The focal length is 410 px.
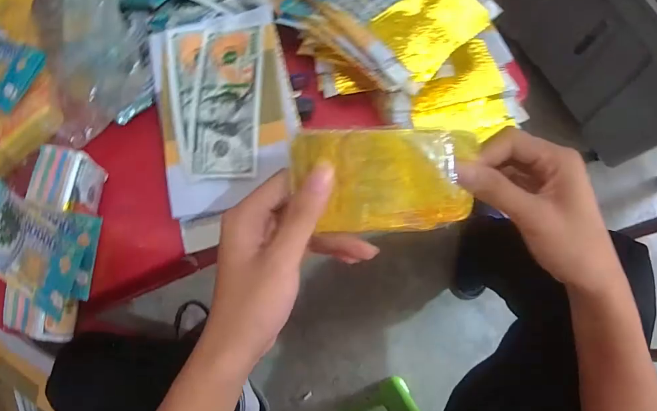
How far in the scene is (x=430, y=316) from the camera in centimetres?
79.9

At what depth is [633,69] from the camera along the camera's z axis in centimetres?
59.5

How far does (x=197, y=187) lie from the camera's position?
0.329m

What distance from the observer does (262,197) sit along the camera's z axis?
26.8 centimetres

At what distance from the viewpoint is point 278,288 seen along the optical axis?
24.5cm

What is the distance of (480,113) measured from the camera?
0.349m

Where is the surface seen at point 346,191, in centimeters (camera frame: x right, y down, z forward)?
(1.2, -0.9, 27.1)

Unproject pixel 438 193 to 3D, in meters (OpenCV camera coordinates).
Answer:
(0.074, -0.008, 0.271)

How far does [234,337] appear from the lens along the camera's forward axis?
0.243m

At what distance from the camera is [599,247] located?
9.20 inches

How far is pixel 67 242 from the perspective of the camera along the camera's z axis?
0.833 feet

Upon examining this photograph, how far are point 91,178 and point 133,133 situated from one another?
76mm

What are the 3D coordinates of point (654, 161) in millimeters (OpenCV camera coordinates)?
(948, -122, 919)
